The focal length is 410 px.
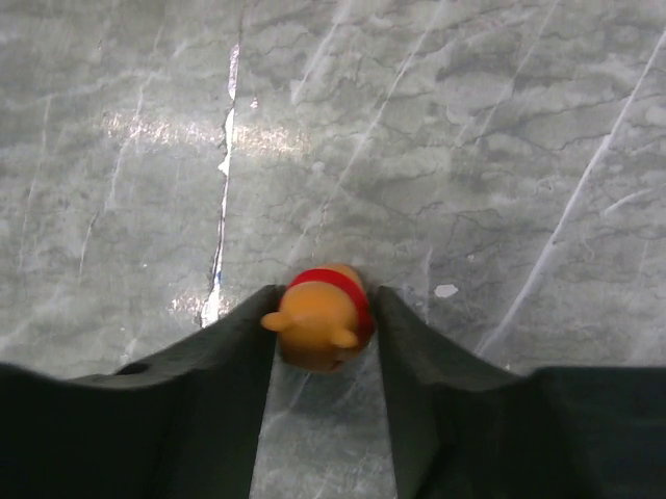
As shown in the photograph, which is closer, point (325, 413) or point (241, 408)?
point (241, 408)

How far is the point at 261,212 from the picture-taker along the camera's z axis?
150 mm

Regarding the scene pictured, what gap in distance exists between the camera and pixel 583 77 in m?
0.144

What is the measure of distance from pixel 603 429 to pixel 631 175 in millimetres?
150

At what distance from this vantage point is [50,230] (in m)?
0.151

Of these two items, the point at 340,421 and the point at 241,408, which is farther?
the point at 340,421

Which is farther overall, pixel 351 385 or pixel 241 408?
pixel 351 385

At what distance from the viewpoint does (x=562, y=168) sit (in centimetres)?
14.7

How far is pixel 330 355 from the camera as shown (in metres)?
0.110

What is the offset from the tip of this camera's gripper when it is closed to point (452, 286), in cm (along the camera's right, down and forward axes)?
(4.6, -0.4, 0.2)

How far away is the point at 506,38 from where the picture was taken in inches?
5.62

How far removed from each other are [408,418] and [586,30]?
15.0 cm

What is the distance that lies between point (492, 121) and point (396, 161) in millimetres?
37

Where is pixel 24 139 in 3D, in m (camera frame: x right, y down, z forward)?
(-0.116, -0.039, 0.148)

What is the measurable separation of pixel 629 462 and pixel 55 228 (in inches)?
7.00

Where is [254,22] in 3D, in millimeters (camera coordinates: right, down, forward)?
(-31, -79, 143)

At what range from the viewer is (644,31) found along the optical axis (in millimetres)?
142

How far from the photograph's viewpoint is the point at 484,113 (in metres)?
0.145

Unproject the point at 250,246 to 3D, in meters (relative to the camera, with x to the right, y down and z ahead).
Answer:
(-0.034, 0.000, 0.151)

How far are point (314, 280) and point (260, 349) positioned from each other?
0.088 feet

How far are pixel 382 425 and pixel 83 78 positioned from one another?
170 mm

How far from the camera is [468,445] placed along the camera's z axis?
4.5 centimetres

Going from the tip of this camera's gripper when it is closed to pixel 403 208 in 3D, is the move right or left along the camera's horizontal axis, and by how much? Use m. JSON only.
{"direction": "right", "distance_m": 0.028}

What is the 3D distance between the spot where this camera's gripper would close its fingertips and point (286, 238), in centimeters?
2.6

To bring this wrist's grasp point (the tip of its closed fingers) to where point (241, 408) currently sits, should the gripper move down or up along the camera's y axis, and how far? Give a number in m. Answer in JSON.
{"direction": "down", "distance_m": 0.018}
